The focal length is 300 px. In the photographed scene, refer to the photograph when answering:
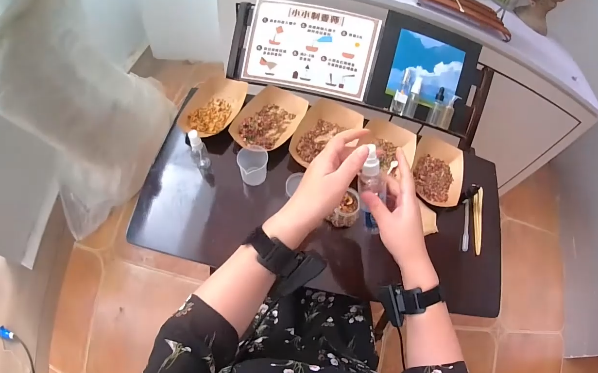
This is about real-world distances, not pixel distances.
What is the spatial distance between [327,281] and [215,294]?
368 millimetres

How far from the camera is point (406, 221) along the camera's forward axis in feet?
1.19

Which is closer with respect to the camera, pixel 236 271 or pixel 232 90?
pixel 236 271

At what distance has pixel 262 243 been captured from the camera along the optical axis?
0.34 meters

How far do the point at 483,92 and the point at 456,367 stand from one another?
65.7 centimetres

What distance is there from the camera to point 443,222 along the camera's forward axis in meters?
0.60

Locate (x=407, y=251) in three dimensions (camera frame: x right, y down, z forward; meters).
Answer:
(0.137, 0.080, 0.353)

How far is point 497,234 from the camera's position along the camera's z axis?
0.57 metres

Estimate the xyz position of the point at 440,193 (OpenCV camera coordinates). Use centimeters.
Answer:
(30.5, 0.9, 59.8)

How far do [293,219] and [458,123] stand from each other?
57.1 cm

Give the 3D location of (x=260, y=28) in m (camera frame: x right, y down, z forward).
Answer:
(-0.096, -0.393, 0.657)

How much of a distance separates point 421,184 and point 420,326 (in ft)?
1.08

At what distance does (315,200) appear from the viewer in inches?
13.22

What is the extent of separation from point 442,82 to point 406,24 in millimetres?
168

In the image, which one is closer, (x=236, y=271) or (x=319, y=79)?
(x=236, y=271)

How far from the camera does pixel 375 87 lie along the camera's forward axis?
682 mm

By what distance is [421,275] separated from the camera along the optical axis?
1.132 ft

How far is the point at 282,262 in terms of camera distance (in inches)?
13.52

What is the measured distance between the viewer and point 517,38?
84.6 cm

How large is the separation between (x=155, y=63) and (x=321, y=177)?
1892 mm
